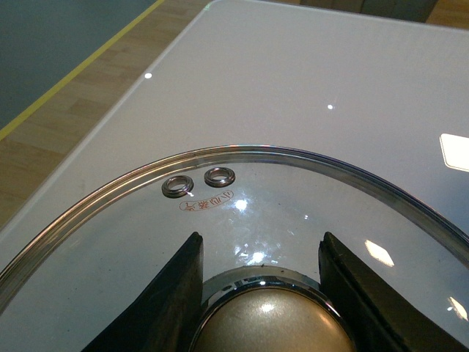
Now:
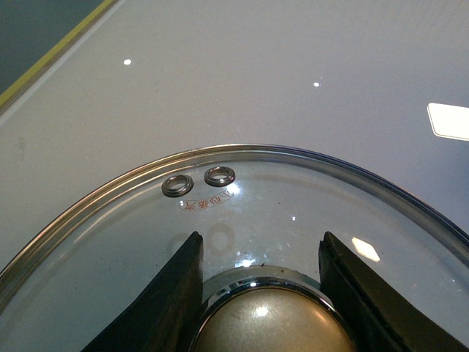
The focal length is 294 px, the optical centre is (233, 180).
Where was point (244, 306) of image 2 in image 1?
moved
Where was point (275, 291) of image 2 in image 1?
moved
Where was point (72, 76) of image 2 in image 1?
[123, 120]
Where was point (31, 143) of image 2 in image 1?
[93, 178]
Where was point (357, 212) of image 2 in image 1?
hidden
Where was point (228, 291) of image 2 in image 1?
moved
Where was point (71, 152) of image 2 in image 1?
hidden
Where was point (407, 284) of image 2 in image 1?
hidden
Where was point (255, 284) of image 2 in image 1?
moved
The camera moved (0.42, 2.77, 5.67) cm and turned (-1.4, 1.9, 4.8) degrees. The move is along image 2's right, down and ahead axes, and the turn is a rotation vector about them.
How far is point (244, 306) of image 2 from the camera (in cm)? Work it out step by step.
Match in image 1: it moved, so can't triangulate
Depth by eye ≈ 7.5 cm
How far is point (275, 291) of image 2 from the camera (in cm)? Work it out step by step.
Match in image 1: it moved, so can't triangulate
Depth by eye ≈ 7.7 cm
